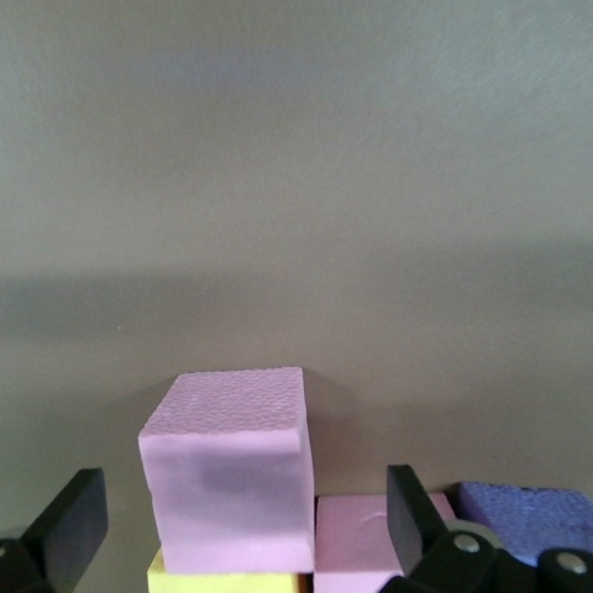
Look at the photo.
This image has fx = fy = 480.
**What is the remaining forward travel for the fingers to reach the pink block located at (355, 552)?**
roughly 2.6 centimeters

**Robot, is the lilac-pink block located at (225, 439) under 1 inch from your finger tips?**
yep

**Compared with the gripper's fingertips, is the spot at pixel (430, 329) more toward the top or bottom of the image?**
top

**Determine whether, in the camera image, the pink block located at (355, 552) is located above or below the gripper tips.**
below

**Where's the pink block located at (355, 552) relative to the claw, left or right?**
right

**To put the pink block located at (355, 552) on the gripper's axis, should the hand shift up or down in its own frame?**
down

